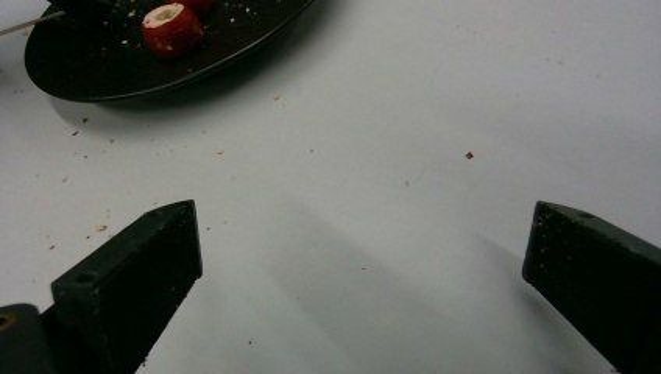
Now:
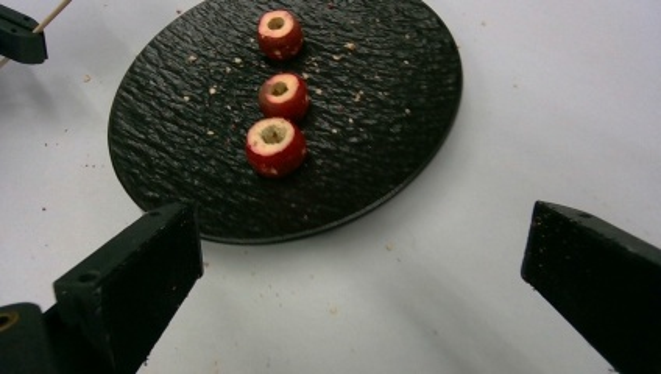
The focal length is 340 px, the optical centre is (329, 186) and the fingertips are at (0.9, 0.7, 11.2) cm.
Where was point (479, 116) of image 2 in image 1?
out of view
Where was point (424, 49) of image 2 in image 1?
out of view
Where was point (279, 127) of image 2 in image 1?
[173, 10]
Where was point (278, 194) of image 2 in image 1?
[174, 67]
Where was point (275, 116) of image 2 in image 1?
[170, 3]
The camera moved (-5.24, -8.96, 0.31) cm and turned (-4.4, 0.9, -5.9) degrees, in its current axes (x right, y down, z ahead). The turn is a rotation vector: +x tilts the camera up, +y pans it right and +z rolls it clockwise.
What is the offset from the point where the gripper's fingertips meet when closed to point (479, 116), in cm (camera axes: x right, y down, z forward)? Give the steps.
Same point in image 1: out of view, so can't triangulate
Depth ≈ 19.3 cm
Right of the camera = (x - centre x) × depth / focal length = (479 - 329) × 19.3 / 340 = 8.5 cm
Down from the camera = (y - centre y) × depth / focal length = (116 - 186) × 19.3 / 340 = -4.0 cm
Offset = (right, down, depth) - fingertips = (8.5, -4.0, 19.3) - (0.9, 0.7, 11.2) = (7.6, -4.7, 8.1) cm
Is that point where the fingertips would close? no
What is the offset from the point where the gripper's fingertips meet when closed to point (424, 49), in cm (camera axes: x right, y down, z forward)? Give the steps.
Same point in image 1: out of view, so can't triangulate
Depth ≈ 19.8 cm
Right of the camera = (x - centre x) × depth / focal length = (424 - 329) × 19.8 / 340 = 5.5 cm
Down from the camera = (y - centre y) × depth / focal length = (49 - 186) × 19.8 / 340 = -8.0 cm
Offset = (right, down, depth) - fingertips = (5.5, -8.0, 19.8) - (0.9, 0.7, 11.2) = (4.6, -8.7, 8.6) cm
Is that point where the fingertips would close? no
